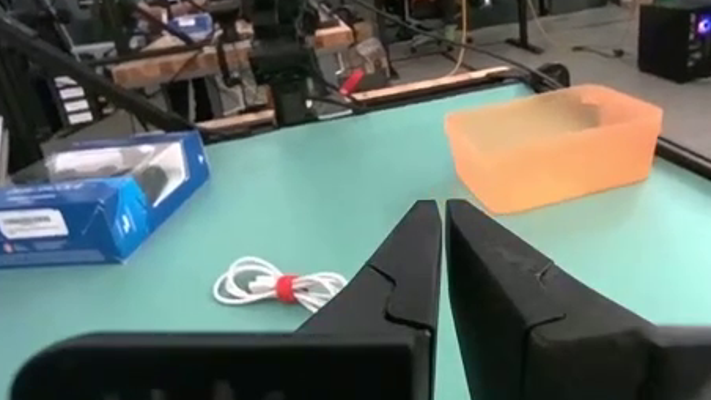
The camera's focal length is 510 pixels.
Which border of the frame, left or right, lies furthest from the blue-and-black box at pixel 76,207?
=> right
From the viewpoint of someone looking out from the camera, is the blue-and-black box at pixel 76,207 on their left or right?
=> left
